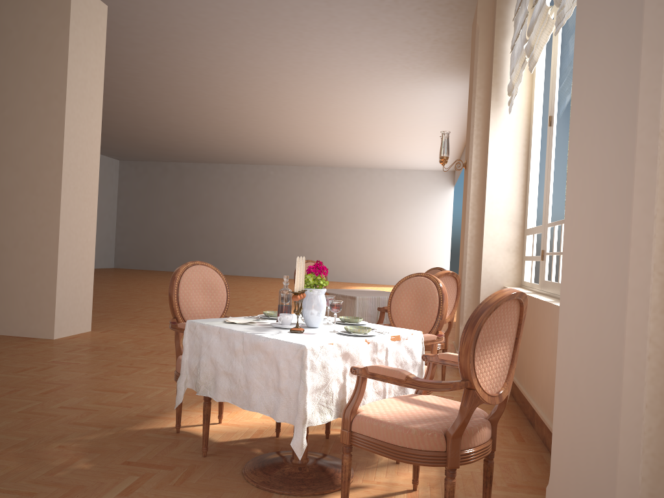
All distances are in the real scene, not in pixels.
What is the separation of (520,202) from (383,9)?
10.8 feet

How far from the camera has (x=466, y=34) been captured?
7605 mm

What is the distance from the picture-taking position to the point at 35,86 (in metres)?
5.79

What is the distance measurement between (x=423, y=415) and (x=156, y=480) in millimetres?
1204

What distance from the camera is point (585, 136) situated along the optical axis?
1466mm

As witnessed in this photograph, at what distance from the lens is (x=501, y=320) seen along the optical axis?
202 centimetres

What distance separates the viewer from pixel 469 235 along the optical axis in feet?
17.6

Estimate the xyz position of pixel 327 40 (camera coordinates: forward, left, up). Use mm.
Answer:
(8113, 59, 3040)

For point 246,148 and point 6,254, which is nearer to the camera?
point 6,254

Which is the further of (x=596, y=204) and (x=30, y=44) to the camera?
(x=30, y=44)

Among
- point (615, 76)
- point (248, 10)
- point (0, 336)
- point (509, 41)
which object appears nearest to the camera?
point (615, 76)

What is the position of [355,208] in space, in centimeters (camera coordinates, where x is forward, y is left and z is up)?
(2002, -82, 166)

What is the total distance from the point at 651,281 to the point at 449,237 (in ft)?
61.6

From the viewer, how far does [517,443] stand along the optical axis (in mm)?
3239

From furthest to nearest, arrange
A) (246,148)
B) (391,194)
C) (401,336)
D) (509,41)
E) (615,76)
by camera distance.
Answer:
1. (391,194)
2. (246,148)
3. (509,41)
4. (401,336)
5. (615,76)

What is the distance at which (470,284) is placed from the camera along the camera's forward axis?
5363 millimetres

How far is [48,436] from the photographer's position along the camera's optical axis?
2945 millimetres

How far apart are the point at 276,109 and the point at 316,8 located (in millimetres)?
5340

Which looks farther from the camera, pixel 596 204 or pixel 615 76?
pixel 596 204

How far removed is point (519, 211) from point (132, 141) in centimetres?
1448

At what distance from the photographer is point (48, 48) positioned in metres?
5.77

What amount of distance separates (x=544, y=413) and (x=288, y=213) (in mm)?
17486

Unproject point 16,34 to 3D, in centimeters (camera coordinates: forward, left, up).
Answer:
(582, 320, 224)
